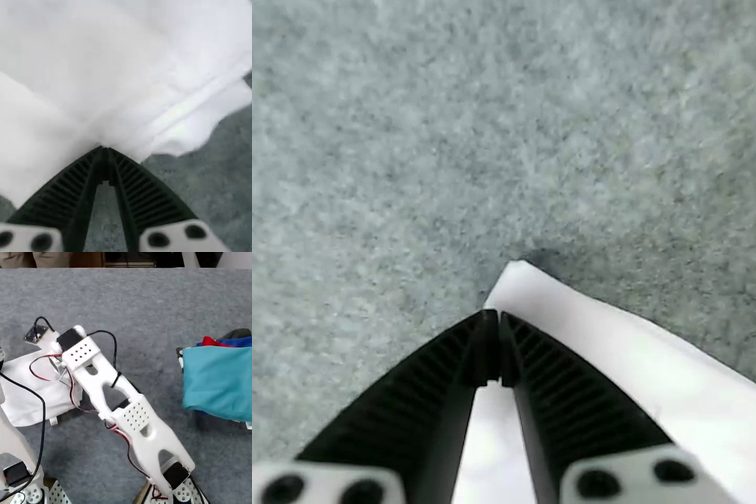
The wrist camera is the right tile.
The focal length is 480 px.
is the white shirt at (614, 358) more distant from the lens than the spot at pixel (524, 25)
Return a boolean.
true
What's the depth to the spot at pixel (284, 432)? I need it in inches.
5.6 in
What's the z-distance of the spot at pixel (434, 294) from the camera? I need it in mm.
126 mm
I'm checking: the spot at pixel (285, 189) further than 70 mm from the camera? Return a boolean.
true
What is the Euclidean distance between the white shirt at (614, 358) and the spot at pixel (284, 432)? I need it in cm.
9.8 cm
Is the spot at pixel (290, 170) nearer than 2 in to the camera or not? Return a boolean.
false
